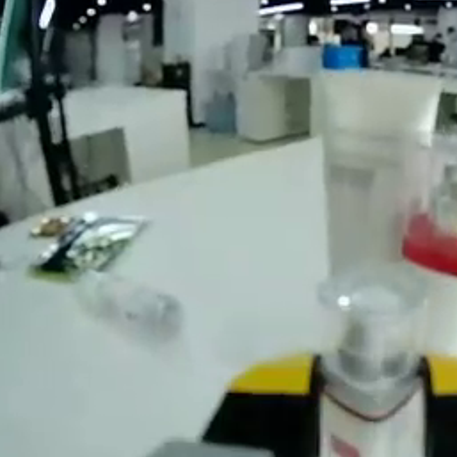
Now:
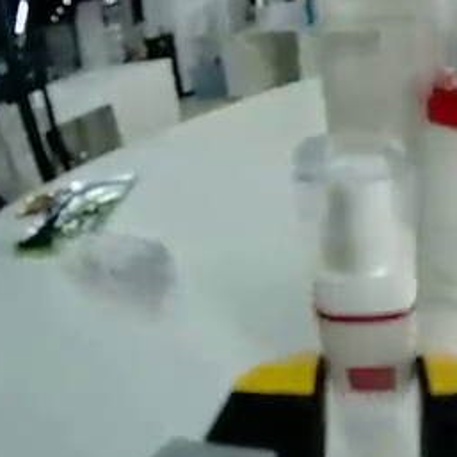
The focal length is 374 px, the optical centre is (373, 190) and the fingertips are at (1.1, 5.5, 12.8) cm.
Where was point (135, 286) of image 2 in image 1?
[147, 328]
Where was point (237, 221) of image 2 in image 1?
[242, 280]
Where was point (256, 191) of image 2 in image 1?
[261, 253]
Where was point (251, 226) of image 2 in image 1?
[254, 287]
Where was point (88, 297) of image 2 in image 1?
[100, 330]
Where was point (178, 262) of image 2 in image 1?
[188, 310]
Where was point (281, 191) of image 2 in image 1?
[287, 250]
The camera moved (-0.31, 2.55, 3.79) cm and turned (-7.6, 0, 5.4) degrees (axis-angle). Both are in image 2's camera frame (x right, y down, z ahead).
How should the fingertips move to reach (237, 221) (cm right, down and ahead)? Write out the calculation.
In image 1: (242, 280)
Lens distortion: too large to triangulate
Depth by eye ≈ 29.7 cm
Right of the camera ≈ -11.4 cm
Down from the camera ≈ 2.5 cm
Offset = (right, down, depth) - fingertips = (-11.4, 2.5, 29.7) - (1.1, 5.5, 12.8) = (-12.5, -3.0, 16.9) cm
Between the fingers? no
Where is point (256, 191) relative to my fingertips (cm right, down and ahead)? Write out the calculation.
In image 1: (261, 253)
Lens distortion: too large to triangulate
Depth by eye ≈ 34.5 cm
Right of the camera ≈ -11.1 cm
Down from the camera ≈ 0.0 cm
Offset = (right, down, depth) - fingertips = (-11.1, 0.0, 34.5) - (1.1, 5.5, 12.8) = (-12.2, -5.5, 21.7) cm
Between the fingers? no
